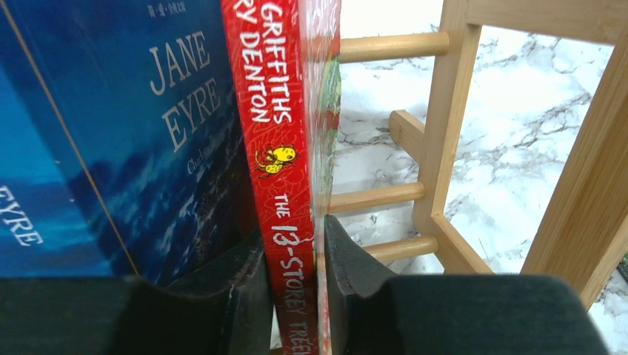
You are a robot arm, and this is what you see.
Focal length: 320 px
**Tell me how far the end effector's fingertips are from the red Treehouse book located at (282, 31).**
around 9.6 centimetres

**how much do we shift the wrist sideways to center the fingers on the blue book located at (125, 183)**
3.8 centimetres to the left

